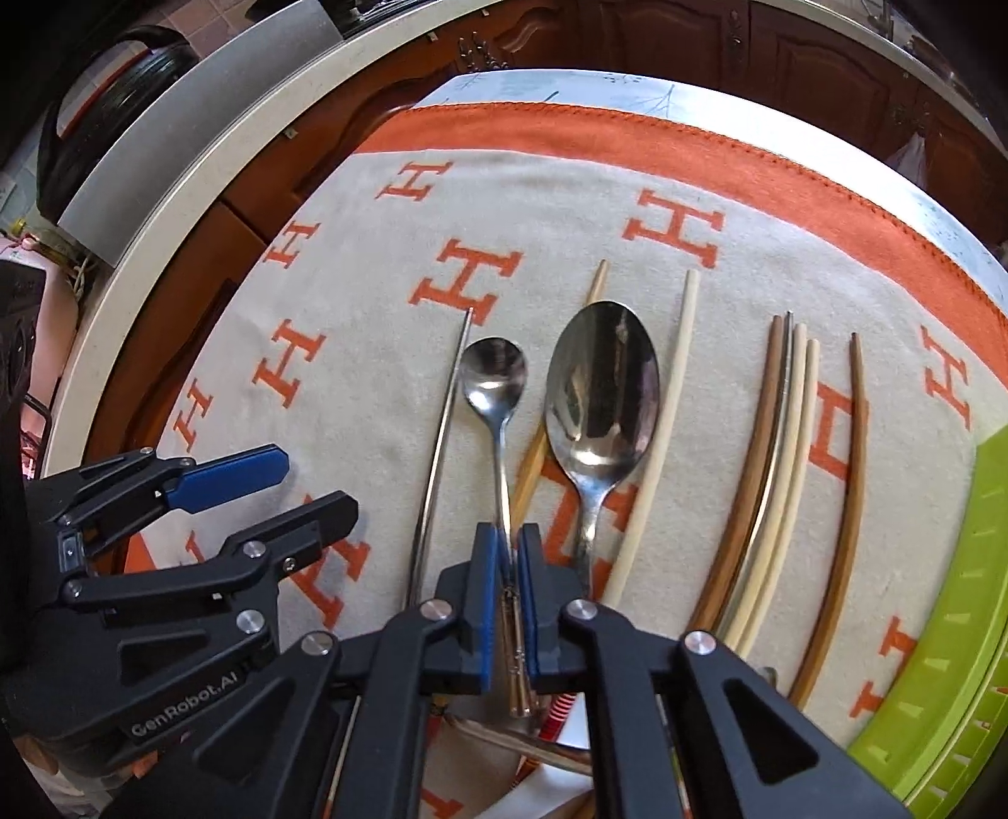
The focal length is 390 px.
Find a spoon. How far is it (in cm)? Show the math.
Location: (600, 411)
Edges: (551, 445), (644, 454)
Size in pixels = √((644 - 551)² + (454 - 445)²) = 93 px
Actual size ≈ 3.2 cm
Depth = focal length · actual size / size in pixels = 390 · 3.2 / 93 = 13.4 cm
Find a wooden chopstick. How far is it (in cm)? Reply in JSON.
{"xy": [729, 555], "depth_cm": 10.9}
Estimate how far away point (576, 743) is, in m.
0.10
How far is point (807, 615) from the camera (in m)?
0.10
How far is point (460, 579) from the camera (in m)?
0.10
